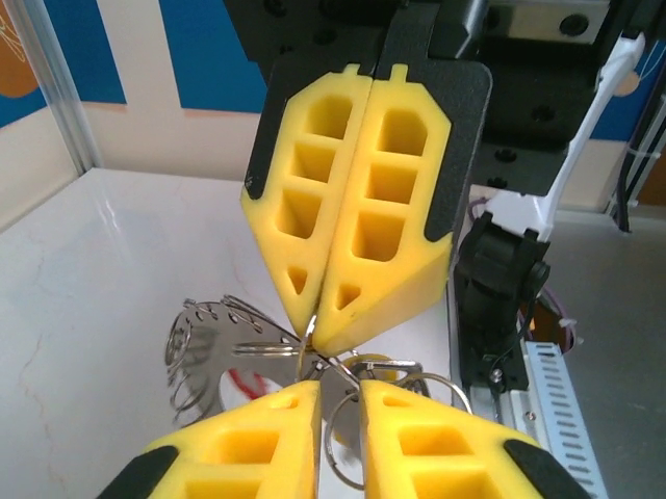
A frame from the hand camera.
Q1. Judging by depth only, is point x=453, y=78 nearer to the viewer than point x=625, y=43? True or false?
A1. True.

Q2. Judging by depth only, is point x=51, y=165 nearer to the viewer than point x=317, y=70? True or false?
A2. False.

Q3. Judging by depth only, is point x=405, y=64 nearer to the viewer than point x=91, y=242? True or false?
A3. True.

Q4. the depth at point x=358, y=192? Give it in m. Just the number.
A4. 0.091

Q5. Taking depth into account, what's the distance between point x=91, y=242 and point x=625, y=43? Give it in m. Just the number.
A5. 0.715

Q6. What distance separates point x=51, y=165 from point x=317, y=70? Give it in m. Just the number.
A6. 0.887

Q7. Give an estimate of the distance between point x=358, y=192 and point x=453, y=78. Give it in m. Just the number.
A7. 0.032

